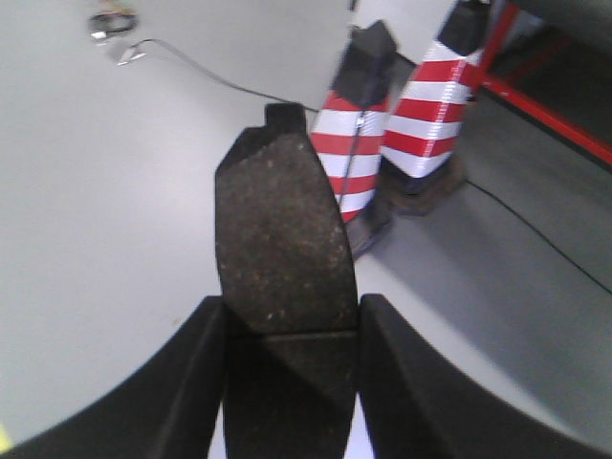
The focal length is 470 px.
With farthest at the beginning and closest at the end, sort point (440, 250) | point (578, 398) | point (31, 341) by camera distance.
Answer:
point (440, 250) → point (578, 398) → point (31, 341)

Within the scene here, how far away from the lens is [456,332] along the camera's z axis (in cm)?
132.6

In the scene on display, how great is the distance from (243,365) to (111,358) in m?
1.16

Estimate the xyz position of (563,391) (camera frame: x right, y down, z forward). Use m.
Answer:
(0.706, 0.479, 1.250)

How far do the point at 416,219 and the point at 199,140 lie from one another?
78.8 centimetres

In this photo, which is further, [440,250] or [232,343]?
[440,250]

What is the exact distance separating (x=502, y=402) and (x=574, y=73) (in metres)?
2.49

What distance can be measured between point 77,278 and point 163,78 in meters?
0.88

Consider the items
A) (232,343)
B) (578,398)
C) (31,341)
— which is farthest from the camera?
(578,398)

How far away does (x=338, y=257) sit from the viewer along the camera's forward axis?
0.441 ft

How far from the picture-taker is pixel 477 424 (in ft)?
0.25

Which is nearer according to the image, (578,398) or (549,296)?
(578,398)

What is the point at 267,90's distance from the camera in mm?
1853

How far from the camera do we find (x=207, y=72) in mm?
1879

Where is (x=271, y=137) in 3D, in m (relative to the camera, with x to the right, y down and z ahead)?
(-0.007, -0.022, 0.144)

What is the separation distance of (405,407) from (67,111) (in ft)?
5.93

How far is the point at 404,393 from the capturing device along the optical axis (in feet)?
0.30

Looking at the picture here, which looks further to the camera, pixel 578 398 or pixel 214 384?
pixel 578 398

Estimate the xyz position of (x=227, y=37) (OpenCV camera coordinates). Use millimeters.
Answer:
(-291, -737, 2031)

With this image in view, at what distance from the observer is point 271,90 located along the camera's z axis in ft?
6.09

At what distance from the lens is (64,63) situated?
1816mm

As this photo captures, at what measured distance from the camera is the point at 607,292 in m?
1.46

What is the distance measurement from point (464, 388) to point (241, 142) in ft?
0.32
